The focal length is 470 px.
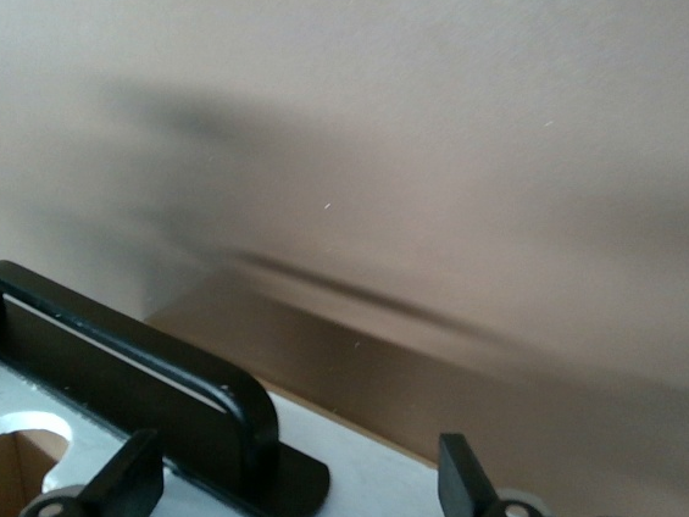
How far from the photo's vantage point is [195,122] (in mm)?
313

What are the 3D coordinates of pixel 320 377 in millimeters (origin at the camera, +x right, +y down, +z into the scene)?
(-17, 82, 323)

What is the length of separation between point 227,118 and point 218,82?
0.022 m

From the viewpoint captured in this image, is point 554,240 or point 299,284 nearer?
point 554,240

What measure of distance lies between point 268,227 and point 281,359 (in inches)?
3.78

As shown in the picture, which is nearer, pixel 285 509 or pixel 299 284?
pixel 285 509

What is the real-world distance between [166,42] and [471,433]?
0.313 meters

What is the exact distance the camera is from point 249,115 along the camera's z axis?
0.957 feet

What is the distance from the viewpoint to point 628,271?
218mm

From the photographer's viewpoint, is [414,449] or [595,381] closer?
[595,381]

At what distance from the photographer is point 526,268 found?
0.240m

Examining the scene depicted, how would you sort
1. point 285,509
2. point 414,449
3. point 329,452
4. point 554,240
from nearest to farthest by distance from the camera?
1. point 285,509
2. point 329,452
3. point 554,240
4. point 414,449

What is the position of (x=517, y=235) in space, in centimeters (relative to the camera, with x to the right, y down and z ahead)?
(8.6, -1.1, 23.7)

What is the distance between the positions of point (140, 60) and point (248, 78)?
0.092 meters

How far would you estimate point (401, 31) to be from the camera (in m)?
0.237

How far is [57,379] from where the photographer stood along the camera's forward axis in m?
0.189

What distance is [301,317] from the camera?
0.316 metres

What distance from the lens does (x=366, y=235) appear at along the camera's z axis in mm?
277

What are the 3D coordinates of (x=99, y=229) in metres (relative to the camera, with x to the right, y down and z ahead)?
(-0.206, -0.024, 0.392)

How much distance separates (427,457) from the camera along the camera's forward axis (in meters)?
0.299

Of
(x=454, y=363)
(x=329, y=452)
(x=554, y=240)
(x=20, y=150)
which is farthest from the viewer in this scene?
(x=20, y=150)

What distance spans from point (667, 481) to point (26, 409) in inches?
11.74

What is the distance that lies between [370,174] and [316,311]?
9.8cm
